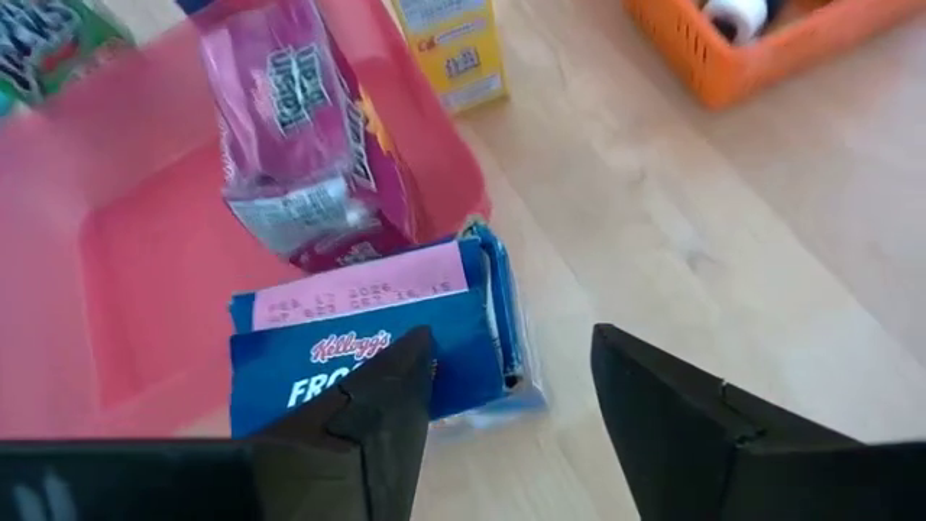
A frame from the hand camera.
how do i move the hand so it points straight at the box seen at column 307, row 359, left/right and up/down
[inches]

left: 1.8 inches / down: 0.1 inches

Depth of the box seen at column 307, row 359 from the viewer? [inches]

4.2 inches

